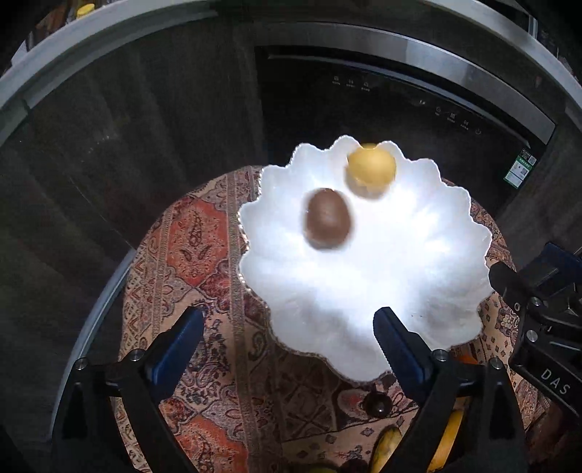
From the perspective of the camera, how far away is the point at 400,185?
26.8 centimetres

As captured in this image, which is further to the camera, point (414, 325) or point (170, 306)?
point (170, 306)

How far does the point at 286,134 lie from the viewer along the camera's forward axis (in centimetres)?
48.8

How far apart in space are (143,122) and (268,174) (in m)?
0.237

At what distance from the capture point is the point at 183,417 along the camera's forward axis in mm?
169

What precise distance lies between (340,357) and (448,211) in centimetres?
22.5

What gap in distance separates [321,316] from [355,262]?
7.8cm

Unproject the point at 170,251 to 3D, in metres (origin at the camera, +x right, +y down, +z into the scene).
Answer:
(-0.161, 0.006, 0.278)

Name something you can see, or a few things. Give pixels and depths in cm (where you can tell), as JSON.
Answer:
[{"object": "banana", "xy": [385, 449]}, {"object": "yellow lemon", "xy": [371, 169], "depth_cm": 24.0}, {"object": "cloth", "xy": [204, 254], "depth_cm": 27.2}, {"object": "small dark fruit", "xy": [378, 404], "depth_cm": 15.9}, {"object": "white scalloped bowl", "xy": [429, 291], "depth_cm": 21.9}, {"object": "brown kiwi", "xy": [327, 222], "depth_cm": 23.2}]

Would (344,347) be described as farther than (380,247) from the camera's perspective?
No

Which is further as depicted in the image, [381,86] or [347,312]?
[381,86]

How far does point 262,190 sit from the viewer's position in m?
0.238

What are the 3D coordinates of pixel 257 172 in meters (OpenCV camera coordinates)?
(-0.048, -0.121, 0.345)

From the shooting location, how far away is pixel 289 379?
0.640 ft

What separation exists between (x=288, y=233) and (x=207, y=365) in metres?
0.170

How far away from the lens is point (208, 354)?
0.209 meters

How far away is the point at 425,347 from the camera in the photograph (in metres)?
0.071

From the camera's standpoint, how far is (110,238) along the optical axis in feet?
0.960
